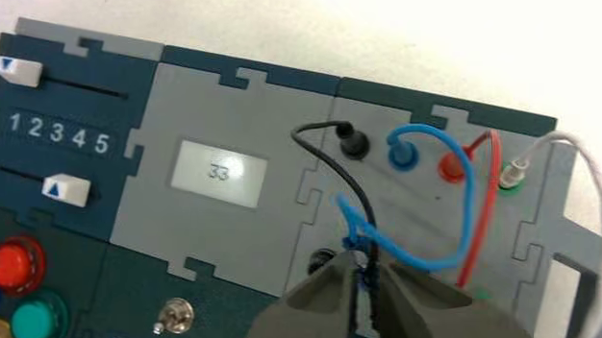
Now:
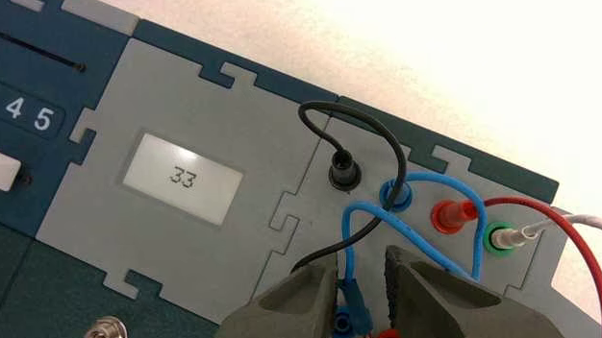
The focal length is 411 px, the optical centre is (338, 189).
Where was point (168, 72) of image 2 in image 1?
[193, 85]
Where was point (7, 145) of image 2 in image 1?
[77, 169]
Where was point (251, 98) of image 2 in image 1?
[265, 94]
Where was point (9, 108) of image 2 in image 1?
[74, 139]
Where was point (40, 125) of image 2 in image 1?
[100, 149]
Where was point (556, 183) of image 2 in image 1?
[554, 119]
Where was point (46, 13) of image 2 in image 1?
[91, 57]
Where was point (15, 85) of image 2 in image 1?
[77, 120]
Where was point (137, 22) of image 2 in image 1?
[163, 49]
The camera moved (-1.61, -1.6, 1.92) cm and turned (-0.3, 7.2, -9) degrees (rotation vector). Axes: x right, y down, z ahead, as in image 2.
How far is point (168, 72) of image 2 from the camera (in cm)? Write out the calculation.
Same point in image 1: (193, 85)
Lens distortion: small
Without the rotation = (193, 85) rotated by (0.3, -7.2, 9) degrees = (152, 50)
Disparity in y = 50 - 72 = -22 px
Pixels from centre = 50 - 189 = -139 px
Depth = (focal length * move down - pixels from centre * move ahead) / disparity = (411 * (-1.6) - (-139) * 1.92) / (-22) = (-657.6 - (-266.88)) / (-22) = -390.72 / (-22) = 17.8 cm
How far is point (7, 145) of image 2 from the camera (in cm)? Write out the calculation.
Same point in image 1: (77, 169)
Lens distortion: small
Without the rotation = (77, 169) rotated by (0.3, -7.2, 9) degrees = (5, 116)
Disparity in y = 116 - 145 = -29 px
Pixels from centre = 116 - 189 = -73 px
Depth = (focal length * move down - pixels from centre * move ahead) / disparity = (411 * (-1.6) - (-73) * 1.92) / (-29) = (-657.6 - (-140.16)) / (-29) = -517.44 / (-29) = 17.8 cm
